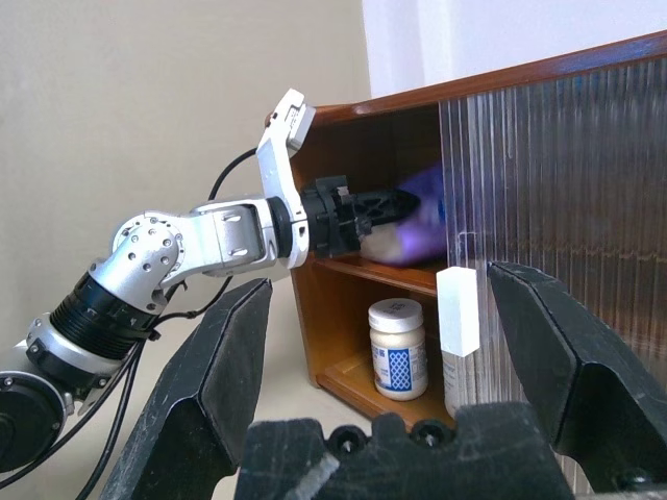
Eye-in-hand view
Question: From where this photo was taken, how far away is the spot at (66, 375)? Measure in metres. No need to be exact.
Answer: 0.26 m

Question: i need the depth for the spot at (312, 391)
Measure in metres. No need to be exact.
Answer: 0.44 m

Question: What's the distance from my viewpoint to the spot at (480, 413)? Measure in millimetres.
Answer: 61 mm

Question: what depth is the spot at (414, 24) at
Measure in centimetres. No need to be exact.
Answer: 82 cm

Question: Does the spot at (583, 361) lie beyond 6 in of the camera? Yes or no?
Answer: no

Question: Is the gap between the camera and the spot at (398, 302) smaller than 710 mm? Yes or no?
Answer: yes

